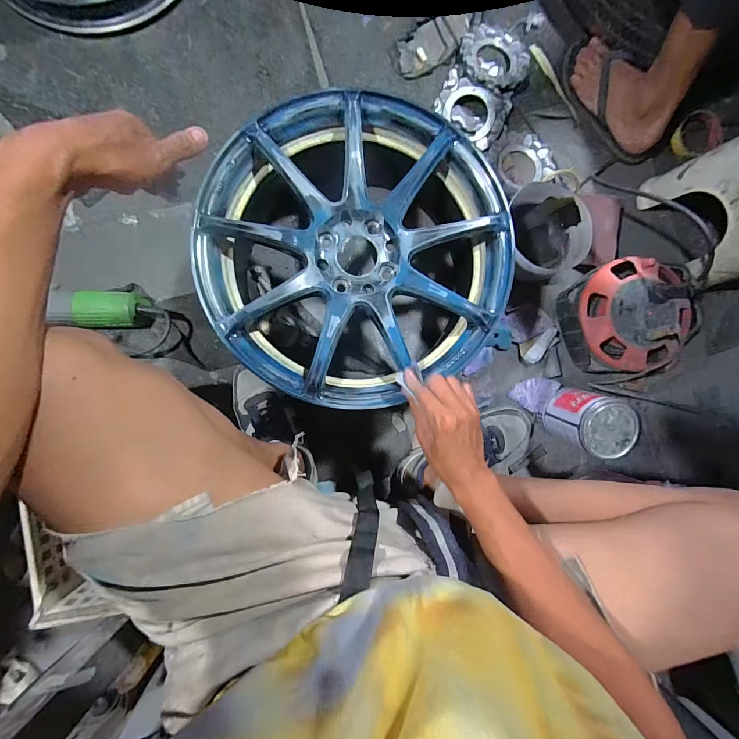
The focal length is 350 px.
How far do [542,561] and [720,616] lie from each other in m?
0.143

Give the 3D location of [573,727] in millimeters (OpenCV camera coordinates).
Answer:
(124, 217, 214)

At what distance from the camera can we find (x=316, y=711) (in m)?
0.211

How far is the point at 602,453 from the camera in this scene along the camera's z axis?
58.6cm

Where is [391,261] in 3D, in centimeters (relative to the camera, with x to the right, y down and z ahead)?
(3.2, -15.7, 51.2)

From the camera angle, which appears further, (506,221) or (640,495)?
(506,221)

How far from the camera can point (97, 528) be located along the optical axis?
0.258m

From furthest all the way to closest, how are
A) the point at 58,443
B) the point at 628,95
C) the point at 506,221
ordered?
the point at 628,95, the point at 506,221, the point at 58,443

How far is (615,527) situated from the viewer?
0.390 meters

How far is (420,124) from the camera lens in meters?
0.492

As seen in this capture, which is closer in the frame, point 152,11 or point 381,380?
point 381,380

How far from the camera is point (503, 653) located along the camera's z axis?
247 millimetres

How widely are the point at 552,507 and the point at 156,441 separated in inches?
17.93

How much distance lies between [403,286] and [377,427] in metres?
0.293

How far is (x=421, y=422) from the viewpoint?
0.441m

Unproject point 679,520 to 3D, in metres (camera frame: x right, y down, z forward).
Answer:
(0.310, 0.151, 0.353)

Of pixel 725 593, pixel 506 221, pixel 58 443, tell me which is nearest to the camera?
pixel 58 443

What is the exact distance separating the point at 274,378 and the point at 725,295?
2.901 feet

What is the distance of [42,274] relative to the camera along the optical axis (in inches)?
8.92

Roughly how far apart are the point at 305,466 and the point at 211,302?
0.302 m

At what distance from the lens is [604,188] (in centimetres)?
67.8

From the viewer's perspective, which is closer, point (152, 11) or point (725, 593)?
point (725, 593)

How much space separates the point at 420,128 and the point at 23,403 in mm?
532
